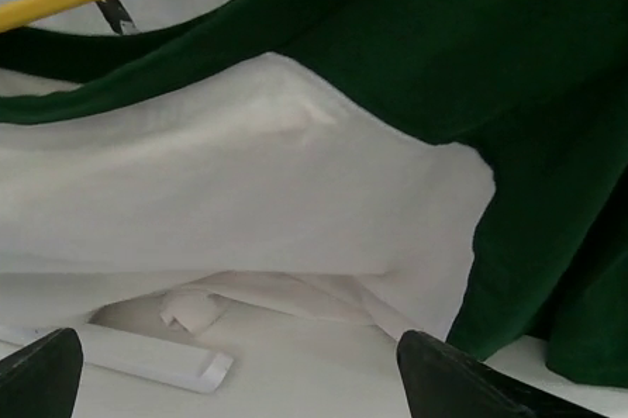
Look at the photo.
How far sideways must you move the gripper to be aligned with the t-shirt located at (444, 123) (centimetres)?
right by 7.0cm
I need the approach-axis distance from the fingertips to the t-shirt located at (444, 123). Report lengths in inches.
3.4in
